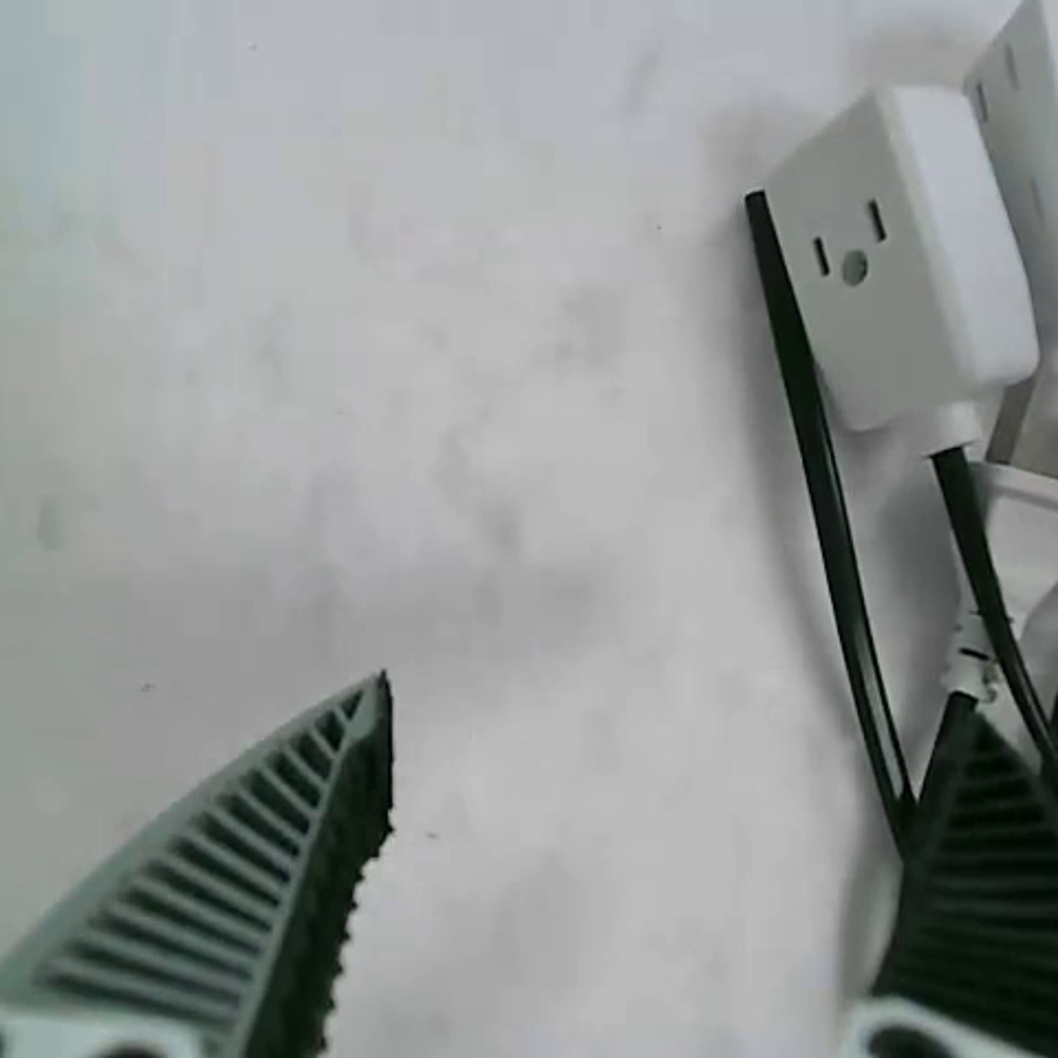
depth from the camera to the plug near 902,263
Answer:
Roughly 141 millimeters.
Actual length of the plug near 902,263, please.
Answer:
Roughly 50 millimeters.
